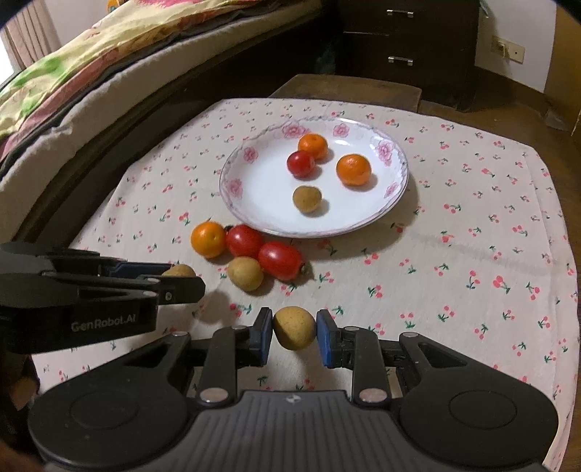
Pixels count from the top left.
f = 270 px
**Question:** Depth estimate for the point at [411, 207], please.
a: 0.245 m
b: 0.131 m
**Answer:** a

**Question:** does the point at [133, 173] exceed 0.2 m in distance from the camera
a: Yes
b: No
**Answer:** a

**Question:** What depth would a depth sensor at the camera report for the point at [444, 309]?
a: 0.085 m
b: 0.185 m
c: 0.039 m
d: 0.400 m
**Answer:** b

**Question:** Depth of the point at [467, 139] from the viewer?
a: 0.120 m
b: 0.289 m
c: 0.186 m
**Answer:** b

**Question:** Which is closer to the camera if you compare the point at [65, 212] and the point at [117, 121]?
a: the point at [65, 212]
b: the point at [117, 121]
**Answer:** a

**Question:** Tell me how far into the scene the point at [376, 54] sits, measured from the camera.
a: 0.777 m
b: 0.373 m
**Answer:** a

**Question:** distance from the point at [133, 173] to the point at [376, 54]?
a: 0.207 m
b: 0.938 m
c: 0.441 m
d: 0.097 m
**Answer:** b

